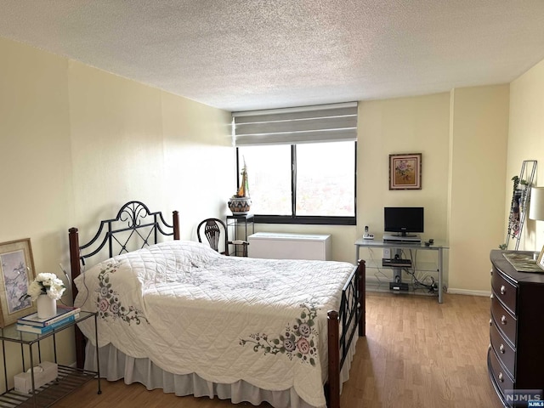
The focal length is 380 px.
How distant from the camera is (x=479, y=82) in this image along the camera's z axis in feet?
14.1

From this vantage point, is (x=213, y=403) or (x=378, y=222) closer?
(x=213, y=403)

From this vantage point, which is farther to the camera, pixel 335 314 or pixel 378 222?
pixel 378 222

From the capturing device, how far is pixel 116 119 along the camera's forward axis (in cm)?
359

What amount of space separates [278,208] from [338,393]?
3.69 meters

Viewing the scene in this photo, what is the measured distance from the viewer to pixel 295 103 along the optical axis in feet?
17.2

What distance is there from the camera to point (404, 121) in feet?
16.6

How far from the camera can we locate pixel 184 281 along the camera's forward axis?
3225mm

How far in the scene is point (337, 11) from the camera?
2.27m

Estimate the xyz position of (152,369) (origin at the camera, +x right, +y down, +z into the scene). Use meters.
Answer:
(-0.89, 1.23, 2.84)

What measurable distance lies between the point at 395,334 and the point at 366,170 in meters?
2.37

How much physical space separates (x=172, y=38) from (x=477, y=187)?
383 centimetres

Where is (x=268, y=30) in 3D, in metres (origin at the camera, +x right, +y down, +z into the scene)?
(-0.03, -1.16, 2.54)

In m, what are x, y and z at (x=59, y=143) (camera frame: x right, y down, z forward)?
(-1.67, -0.48, 3.01)

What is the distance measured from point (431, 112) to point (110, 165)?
12.8ft

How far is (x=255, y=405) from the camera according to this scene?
8.52 feet

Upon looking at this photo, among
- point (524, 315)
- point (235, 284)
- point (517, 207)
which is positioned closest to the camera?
point (524, 315)

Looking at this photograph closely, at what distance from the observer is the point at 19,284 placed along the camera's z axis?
2635 mm

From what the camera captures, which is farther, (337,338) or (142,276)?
(142,276)

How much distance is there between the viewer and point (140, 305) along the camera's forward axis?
2826 mm

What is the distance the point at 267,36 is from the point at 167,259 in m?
2.04

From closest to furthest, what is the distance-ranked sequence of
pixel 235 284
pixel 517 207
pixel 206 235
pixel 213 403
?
1. pixel 213 403
2. pixel 235 284
3. pixel 517 207
4. pixel 206 235

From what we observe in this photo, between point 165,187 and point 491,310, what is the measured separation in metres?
3.35
